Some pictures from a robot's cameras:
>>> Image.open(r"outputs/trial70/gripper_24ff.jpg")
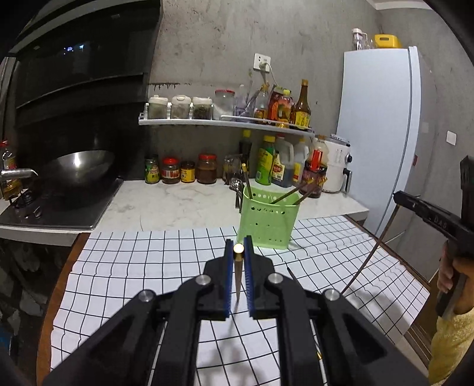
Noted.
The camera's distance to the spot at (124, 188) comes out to 69 cm.
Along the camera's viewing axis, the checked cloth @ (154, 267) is 35 cm out.
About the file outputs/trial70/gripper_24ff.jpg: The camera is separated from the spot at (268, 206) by 42 cm.
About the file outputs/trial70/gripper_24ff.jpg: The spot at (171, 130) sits 75 cm from the camera.
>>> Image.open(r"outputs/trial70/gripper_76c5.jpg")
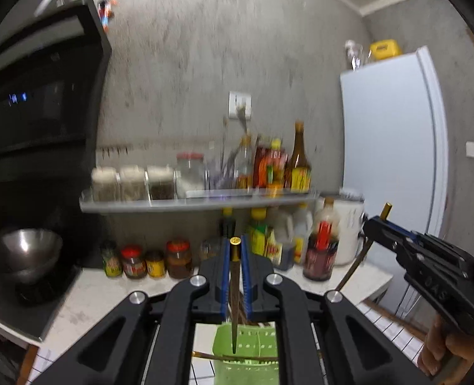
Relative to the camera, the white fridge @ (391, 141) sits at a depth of 59 cm.
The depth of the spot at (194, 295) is 7 cm.
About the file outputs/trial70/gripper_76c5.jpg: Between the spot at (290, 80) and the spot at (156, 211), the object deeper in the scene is the spot at (290, 80).
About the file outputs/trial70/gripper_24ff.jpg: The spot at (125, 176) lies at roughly 76 cm from the camera.
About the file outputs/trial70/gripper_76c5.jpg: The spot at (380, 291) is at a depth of 50 cm.
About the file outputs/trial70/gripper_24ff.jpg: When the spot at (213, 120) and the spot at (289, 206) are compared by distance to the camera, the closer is the spot at (289, 206).
